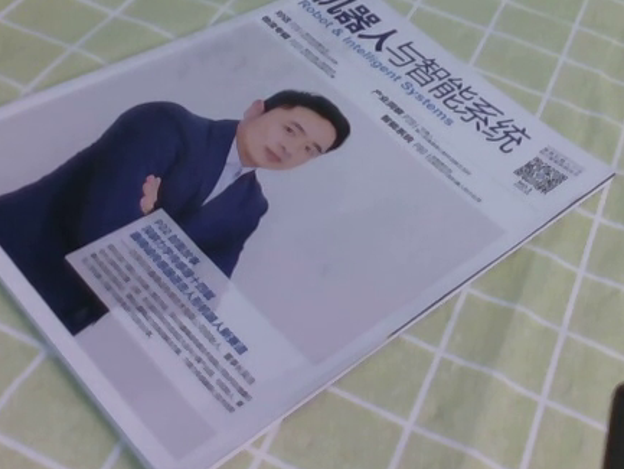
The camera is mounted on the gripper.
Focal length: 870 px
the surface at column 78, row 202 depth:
15.9 in
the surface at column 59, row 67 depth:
18.1 in
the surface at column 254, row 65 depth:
19.1 in
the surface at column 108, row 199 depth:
16.1 in
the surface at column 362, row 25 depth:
20.6 in
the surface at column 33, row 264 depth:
15.0 in
